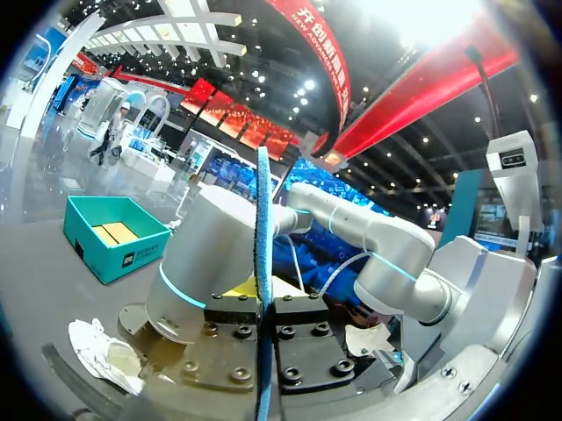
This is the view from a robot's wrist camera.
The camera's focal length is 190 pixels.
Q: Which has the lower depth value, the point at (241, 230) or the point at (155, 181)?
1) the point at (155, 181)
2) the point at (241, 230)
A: 2)
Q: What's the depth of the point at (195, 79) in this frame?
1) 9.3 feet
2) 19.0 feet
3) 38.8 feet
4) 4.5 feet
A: 2)
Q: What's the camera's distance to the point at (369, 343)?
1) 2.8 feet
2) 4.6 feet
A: 2)
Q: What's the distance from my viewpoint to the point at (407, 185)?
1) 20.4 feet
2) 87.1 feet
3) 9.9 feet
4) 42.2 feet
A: 1)
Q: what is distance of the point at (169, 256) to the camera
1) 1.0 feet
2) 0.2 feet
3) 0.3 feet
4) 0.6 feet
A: 4)
